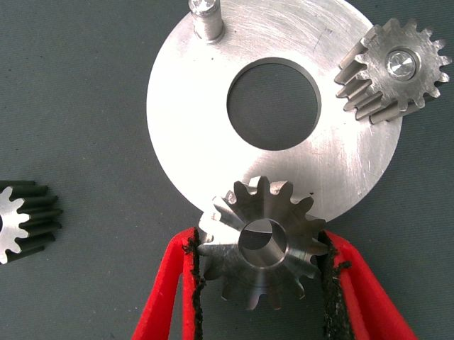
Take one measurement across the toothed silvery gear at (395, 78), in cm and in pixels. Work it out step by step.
Actual size ≈ 4.0 cm
Opposite edges: (373, 27), (410, 112)
Apparent size = √((410 - 373)² + (112 - 27)²) = 93 px
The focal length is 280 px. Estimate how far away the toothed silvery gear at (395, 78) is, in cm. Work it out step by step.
Distance = focal length × actual size / apparent size = 280 × 4.0 / 93 = 12.0 cm
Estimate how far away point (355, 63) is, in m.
0.12
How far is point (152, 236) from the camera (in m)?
0.15
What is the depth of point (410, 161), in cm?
14.7
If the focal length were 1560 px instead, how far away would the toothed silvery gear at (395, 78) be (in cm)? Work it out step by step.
Distance = focal length × actual size / apparent size = 1560 × 4.0 / 93 = 67.1 cm
